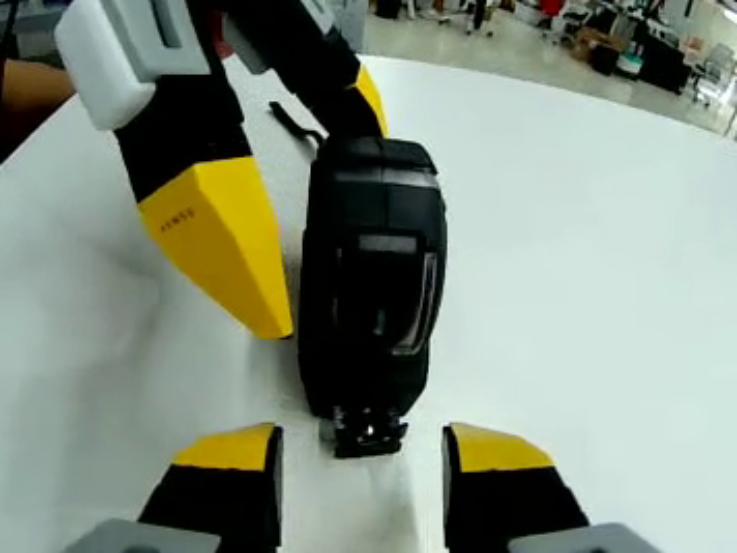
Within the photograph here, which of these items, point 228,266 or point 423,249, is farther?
point 423,249

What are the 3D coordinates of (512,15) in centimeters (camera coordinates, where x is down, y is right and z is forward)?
(-307.3, 174.8, 435.3)

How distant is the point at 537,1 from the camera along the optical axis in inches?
160.63

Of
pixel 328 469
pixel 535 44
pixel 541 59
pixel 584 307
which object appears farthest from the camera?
pixel 535 44

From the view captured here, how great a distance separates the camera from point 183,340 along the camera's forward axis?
179 mm

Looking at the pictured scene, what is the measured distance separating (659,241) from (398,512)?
284 mm

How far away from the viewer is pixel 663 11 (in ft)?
12.32

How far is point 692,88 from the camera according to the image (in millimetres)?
3732

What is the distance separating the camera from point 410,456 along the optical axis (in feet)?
0.52

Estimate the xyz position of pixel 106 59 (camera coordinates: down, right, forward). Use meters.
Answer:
(-0.044, -0.056, 0.071)

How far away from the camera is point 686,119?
10.043ft

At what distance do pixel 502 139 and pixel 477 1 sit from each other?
158.61 inches

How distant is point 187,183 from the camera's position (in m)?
0.09

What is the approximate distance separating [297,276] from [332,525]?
0.12 meters

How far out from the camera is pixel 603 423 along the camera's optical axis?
0.577 feet

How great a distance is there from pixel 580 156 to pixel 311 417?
345 mm

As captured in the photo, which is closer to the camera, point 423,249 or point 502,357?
point 423,249

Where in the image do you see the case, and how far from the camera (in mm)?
(371, 257), 128 mm
